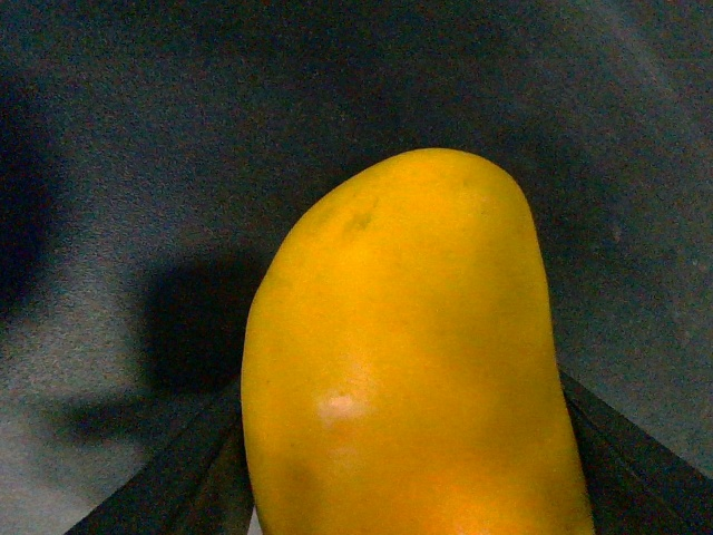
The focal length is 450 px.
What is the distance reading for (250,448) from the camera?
7.7 cm

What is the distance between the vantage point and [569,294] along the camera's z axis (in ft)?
0.435

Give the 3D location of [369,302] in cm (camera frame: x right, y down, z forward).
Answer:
(0.2, 0.5, 6.9)

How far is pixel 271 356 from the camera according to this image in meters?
0.074

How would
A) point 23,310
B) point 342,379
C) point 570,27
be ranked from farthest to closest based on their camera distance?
point 570,27 > point 23,310 > point 342,379

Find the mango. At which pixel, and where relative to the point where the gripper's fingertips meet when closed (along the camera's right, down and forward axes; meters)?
(412, 369), offset (0.001, -0.008, -0.033)

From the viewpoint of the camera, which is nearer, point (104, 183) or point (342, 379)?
point (342, 379)

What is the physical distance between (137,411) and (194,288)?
31mm

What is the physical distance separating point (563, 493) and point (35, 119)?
4.80 inches

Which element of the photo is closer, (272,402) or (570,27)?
(272,402)

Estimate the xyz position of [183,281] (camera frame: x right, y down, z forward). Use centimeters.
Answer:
(-4.0, 0.2, 10.1)

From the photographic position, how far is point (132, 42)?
9.5 cm

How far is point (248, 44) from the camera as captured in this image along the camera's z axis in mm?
101

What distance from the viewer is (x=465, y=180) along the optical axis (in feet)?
0.253

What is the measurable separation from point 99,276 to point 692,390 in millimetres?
184

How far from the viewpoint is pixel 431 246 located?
0.234 ft

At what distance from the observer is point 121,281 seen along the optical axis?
0.098 metres
